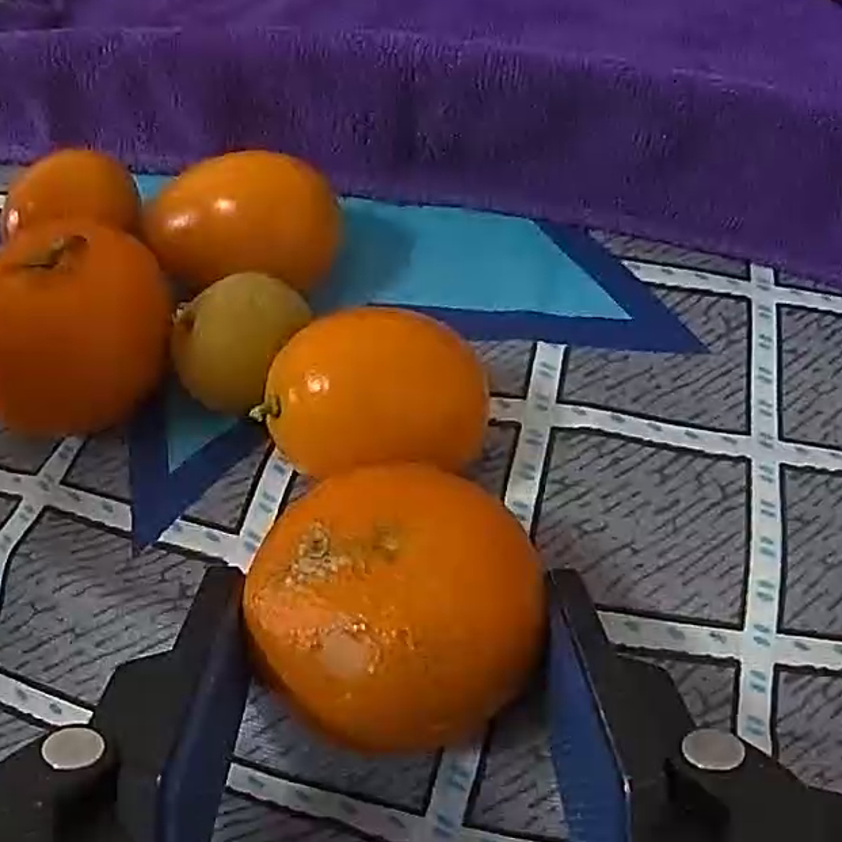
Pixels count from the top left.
**Should a person facing the camera turn right to look at the purple towel located at (552,22)?**
no

**Suppose the purple towel located at (552,22) gets flicked horizontally so it crosses the whole picture before leaving. Does it go right or left?**
left

